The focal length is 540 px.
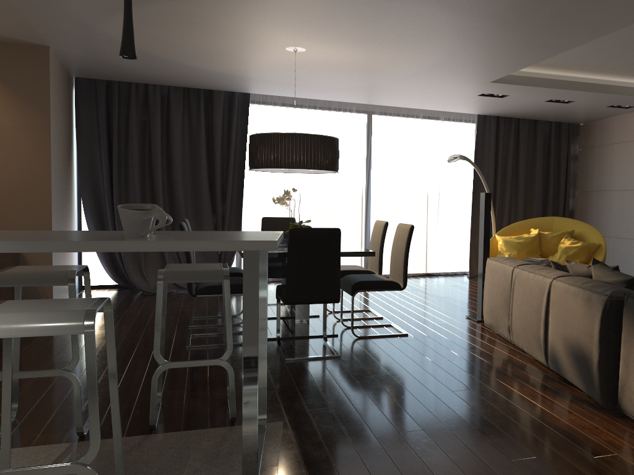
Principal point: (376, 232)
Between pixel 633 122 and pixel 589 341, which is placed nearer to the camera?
pixel 589 341

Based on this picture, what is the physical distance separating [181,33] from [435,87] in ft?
9.70

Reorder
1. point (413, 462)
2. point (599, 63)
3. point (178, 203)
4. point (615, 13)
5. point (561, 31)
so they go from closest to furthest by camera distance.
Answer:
point (413, 462) < point (615, 13) < point (561, 31) < point (599, 63) < point (178, 203)

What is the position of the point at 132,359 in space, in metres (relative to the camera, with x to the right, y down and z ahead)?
(-1.75, 0.91, 3.89)

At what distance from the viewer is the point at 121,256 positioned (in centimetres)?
669

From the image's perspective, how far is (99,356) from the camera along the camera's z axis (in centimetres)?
394

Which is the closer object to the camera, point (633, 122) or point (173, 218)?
point (173, 218)

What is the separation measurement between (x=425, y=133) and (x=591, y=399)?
5.75m

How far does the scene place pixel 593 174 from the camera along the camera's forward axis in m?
8.65

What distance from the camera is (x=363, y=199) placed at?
8077 millimetres

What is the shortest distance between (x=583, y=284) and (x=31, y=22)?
14.8 feet

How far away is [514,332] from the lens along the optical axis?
14.3 ft

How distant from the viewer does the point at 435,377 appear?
3619 millimetres

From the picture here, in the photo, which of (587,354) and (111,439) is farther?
(587,354)

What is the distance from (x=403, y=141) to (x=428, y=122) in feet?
2.04

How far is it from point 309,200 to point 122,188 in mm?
2432

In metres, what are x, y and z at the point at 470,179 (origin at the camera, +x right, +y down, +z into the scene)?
(1.51, -0.85, 8.78)

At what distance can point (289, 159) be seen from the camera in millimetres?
4508

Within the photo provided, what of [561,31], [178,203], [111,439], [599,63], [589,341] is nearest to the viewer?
[111,439]

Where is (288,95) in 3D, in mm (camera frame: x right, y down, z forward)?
(-1140, -1760, 7013)

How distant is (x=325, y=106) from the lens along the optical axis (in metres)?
7.78

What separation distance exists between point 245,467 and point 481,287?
11.9 feet

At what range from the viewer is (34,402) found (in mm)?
3044
